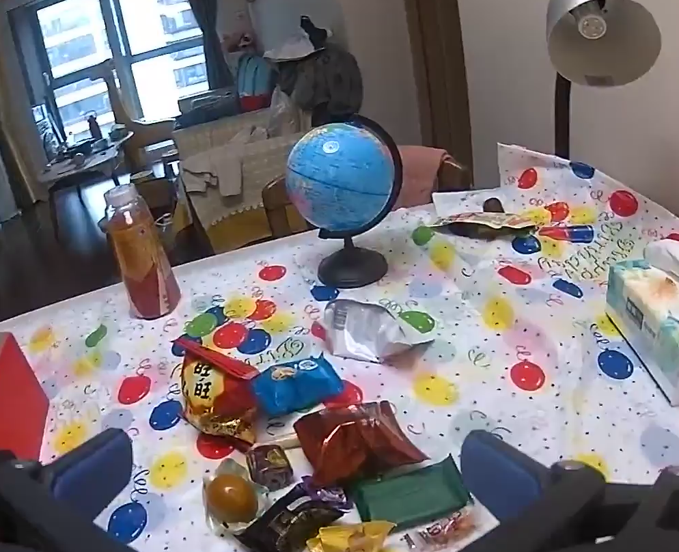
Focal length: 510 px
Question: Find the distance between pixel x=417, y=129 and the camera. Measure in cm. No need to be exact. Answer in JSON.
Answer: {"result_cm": 241}

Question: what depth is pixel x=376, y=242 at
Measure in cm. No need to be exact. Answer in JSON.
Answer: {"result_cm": 78}

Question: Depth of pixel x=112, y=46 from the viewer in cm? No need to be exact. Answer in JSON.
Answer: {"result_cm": 436}

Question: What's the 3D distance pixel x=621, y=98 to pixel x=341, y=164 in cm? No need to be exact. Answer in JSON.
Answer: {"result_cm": 59}

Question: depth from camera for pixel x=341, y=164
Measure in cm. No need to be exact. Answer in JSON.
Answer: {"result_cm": 59}

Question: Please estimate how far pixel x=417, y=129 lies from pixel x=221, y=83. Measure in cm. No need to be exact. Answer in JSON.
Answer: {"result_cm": 300}

